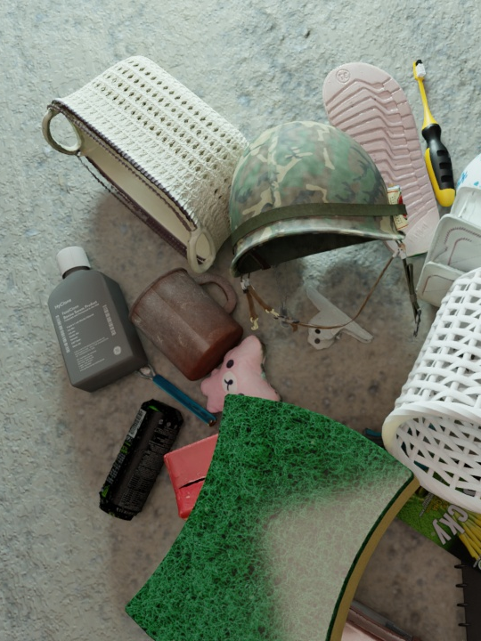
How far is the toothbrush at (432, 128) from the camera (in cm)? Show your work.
Opposite edges: (416, 60), (447, 208)
Real size parallel to the image plane ≈ 18.4 cm
Apparent size = √((447 − 416)² + (208 − 60)²) = 151 px
Focal length ≈ 820 px
Distance = focal length × real size ÷ apparent size = 820 × 18.4 ÷ 151 = 99.9 cm
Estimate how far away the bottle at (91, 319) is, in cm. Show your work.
Opposite edges: (63, 249), (113, 383)
Real size parallel to the image plane ≈ 17.3 cm
Apparent size = √((113 − 63)² + (383 − 249)²) = 143 px
Distance = focal length × real size ÷ apparent size = 820 × 17.3 ÷ 143 = 99.2 cm
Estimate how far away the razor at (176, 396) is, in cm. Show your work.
Opposite edges: (142, 367), (215, 424)
Real size parallel to the image plane ≈ 11.1 cm
Apparent size = √((215 − 142)² + (424 − 367)²) = 93 px
Distance = focal length × real size ÷ apparent size = 820 × 11.1 ÷ 93 = 97.9 cm
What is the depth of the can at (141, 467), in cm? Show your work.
Opposite edges: (166, 404), (113, 516)
Real size parallel to the image plane ≈ 14.5 cm
Apparent size = √((166 − 113)² + (516 − 404)²) = 124 px
Distance = focal length × real size ÷ apparent size = 820 × 14.5 ÷ 124 = 95.9 cm
